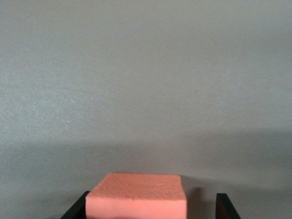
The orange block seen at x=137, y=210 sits 5.4 cm from the gripper's fingertips.
